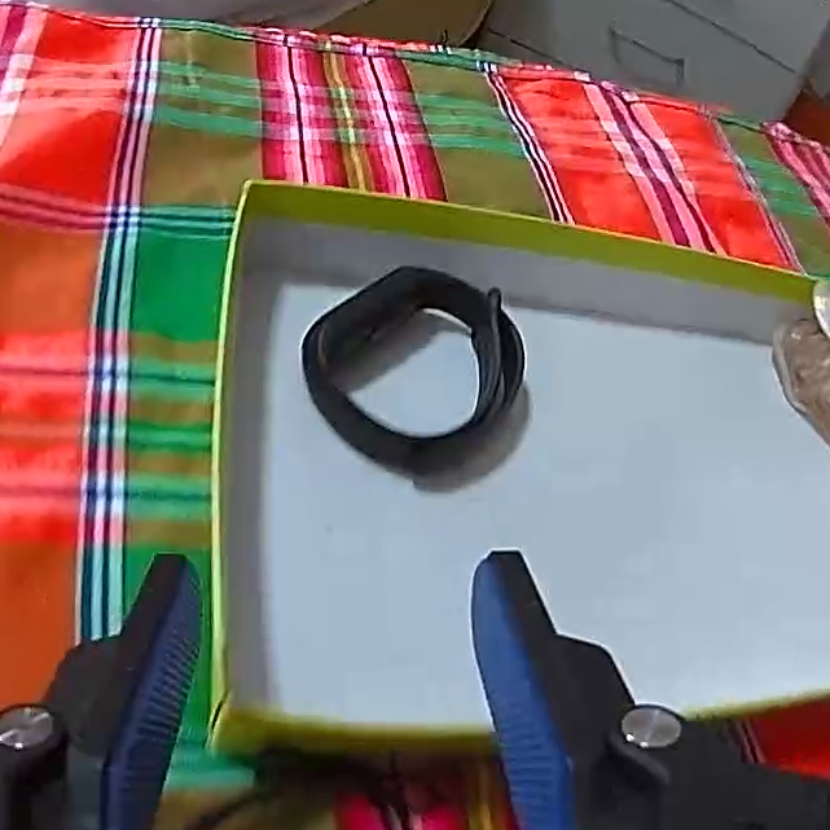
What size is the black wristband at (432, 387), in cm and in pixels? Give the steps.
Physical size ≈ 5.4 cm
Opposite edges: (368, 285), (473, 453)
Apparent size = √((473 - 368)² + (453 - 285)²) = 198 px
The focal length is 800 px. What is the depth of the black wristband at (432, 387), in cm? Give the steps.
Distance = focal length × physical size / apparent size = 800 × 5.4 / 198 = 21.8 cm
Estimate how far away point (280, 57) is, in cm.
32.6
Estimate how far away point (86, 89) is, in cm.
27.4
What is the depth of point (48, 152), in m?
0.247
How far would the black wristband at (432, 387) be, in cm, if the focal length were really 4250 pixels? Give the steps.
Distance = focal length × physical size / apparent size = 4250 × 5.4 / 198 = 115.9 cm
